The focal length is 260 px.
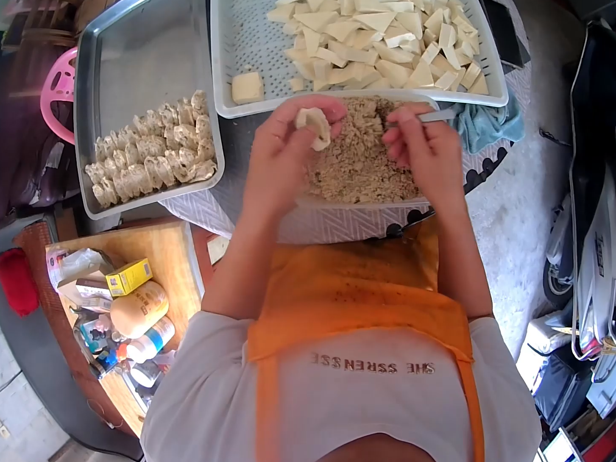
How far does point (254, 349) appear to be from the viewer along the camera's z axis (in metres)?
0.215

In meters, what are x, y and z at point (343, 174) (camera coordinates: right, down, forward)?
(0.045, -0.072, 0.326)

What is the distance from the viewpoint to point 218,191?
404 mm

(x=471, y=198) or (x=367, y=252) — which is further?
(x=471, y=198)

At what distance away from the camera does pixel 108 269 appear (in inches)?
19.85

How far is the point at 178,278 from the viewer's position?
0.603 meters

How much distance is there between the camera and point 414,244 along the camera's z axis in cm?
42.2

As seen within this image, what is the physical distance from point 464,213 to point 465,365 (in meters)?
0.164

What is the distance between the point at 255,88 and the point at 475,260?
0.393 metres

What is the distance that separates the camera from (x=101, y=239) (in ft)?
1.974

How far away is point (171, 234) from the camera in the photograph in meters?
0.581

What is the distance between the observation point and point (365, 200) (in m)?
0.321

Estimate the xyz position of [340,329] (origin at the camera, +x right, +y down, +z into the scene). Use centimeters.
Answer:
(2.7, 8.0, 19.9)

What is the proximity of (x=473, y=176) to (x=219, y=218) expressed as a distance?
1.435 feet

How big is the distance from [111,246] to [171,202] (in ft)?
1.272

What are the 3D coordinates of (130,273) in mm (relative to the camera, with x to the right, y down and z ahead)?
(-418, 99, 504)

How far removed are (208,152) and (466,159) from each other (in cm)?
41.5

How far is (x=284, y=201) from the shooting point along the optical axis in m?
0.244

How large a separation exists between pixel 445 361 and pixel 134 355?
657mm
